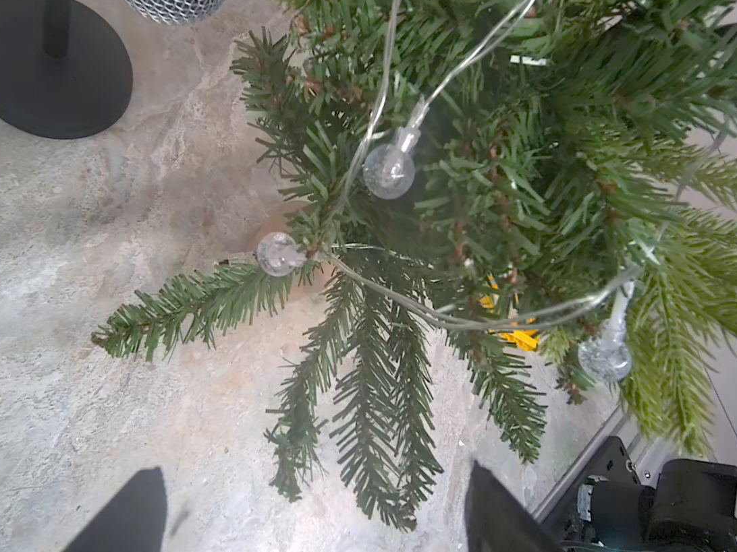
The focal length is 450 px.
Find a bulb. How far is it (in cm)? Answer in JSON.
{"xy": [387, 167], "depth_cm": 16.4}
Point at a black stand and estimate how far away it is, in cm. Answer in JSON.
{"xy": [45, 58], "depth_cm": 33.8}
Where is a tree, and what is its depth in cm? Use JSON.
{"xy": [558, 156], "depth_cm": 16.4}
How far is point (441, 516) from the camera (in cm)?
41.2
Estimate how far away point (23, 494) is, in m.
0.272
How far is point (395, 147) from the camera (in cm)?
16.3
